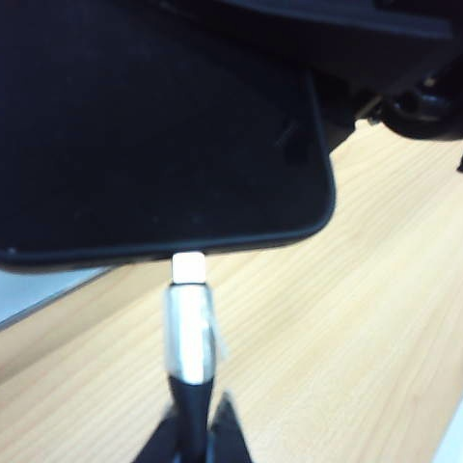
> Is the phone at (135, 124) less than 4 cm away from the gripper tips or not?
No
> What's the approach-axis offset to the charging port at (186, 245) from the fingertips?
1.0 cm
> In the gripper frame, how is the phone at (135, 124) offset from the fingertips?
1.3 cm left, 5.5 cm up, 2.5 cm forward
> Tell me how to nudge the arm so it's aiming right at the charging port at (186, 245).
0.2 cm left, 3.5 cm up
